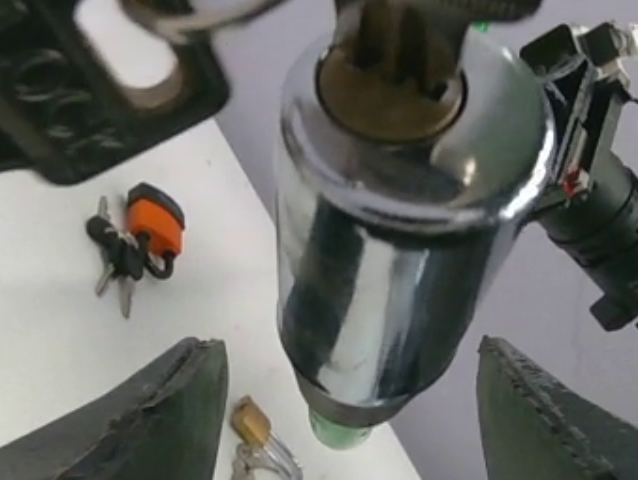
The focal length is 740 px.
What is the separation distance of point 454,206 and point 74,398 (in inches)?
11.66

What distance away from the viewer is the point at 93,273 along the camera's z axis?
45.9 centimetres

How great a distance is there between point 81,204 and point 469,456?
1.626 feet

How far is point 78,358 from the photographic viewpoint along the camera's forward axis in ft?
1.32

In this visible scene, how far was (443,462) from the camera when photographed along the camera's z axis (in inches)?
30.86

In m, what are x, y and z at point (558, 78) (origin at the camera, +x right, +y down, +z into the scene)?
(0.129, -0.087, 0.397)

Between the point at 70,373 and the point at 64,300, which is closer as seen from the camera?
the point at 70,373

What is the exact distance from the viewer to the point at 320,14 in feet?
2.74

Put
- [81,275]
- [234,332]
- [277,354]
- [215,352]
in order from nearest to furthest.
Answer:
[215,352]
[81,275]
[234,332]
[277,354]

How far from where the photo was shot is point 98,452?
0.09 m

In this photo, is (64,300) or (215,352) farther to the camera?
(64,300)

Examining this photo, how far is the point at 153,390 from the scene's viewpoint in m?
0.11

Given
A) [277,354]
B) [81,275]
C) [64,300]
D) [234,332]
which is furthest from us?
[277,354]

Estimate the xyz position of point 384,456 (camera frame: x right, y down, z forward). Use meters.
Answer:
(0.063, 0.205, 0.690)

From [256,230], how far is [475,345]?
0.26 meters

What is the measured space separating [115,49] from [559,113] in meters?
0.46

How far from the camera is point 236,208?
28.69 inches

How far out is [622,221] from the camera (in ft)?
1.30

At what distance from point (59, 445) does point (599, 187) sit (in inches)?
13.90

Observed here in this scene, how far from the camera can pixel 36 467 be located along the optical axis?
0.266ft

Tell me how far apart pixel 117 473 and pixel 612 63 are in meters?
0.43

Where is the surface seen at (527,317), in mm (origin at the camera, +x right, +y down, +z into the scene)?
(218, 81, 759)

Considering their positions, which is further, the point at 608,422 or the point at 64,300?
the point at 64,300
